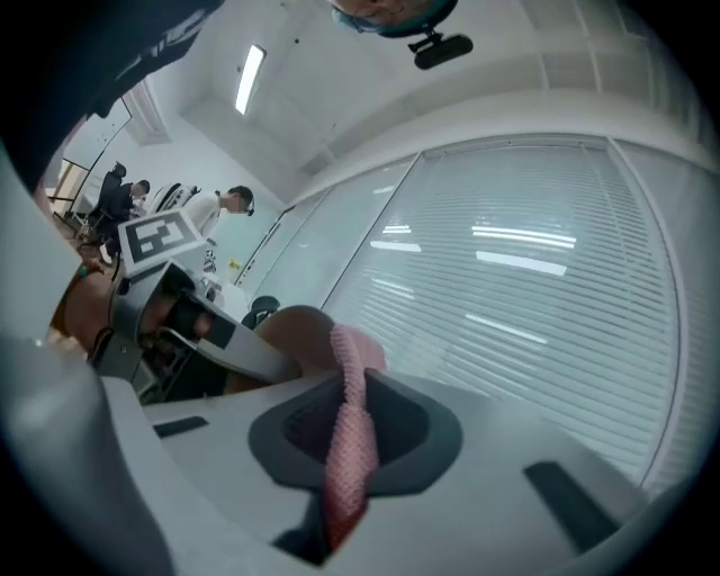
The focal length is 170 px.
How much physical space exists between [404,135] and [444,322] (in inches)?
69.43

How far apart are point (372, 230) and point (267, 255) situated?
1.670 metres

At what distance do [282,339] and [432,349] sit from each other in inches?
14.38

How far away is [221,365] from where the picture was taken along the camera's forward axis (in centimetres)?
8.5

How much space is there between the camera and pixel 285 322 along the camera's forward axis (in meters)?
0.125

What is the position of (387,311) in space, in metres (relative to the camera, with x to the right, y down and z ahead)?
(0.083, 0.076, 0.513)

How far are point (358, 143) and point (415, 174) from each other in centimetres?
210.8

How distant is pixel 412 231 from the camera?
2.018 feet

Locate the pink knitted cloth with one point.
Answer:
(341,444)

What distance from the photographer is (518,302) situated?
0.301 meters

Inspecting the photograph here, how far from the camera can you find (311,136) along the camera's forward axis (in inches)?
88.67

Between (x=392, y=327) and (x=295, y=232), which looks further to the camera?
(x=295, y=232)

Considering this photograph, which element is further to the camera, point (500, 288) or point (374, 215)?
point (374, 215)

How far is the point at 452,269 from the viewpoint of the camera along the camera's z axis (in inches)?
17.49

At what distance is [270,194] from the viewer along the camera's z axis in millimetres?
3038

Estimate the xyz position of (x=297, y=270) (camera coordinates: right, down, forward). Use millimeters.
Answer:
(-409, -102, 1060)

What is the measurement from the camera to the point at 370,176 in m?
1.196

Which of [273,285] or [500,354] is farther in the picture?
[273,285]
